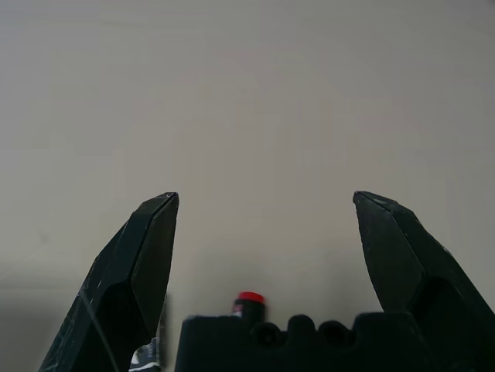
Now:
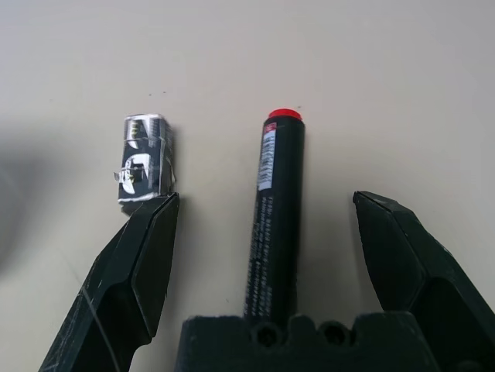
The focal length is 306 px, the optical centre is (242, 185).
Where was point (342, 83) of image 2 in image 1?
[306, 266]
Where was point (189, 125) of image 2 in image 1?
[181, 294]
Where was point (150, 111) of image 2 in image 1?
hidden
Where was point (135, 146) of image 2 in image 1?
hidden
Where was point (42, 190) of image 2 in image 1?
hidden
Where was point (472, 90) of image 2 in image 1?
hidden
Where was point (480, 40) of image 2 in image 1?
hidden
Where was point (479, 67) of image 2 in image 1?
hidden
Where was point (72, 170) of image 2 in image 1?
hidden
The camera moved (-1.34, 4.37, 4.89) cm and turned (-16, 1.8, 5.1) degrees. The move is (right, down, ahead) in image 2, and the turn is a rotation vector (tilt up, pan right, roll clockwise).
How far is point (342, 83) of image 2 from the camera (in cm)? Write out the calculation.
In image 1: (306, 266)
Lens distortion: small
With the camera's turn undone = (306, 266) rotated by (16, -1.8, -5.1) degrees = (297, 173)
Shift in y = 173 − 83 = 90 px
Pixels from centre = 173 − 185 = -12 px
Depth = (focal length × move down − pixels from centre × move ahead) / shift = (306 × 4.37 − (-12) × 4.89) / 90 = (1337.22 − (-58.68)) / 90 = 1395.9 / 90 = 15.5 cm
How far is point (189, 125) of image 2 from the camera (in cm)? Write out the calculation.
In image 1: (181, 294)
Lens distortion: small
With the camera's turn undone = (181, 294) rotated by (16, -1.8, -5.1) degrees = (181, 210)
Shift in y = 210 − 125 = 85 px
Pixels from centre = 210 − 185 = 25 px
Depth = (focal length × move down − pixels from centre × move ahead) / shift = (306 × 4.37 − 25 × 4.89) / 85 = (1337.22 − 122.25) / 85 = 1214.97 / 85 = 14.3 cm
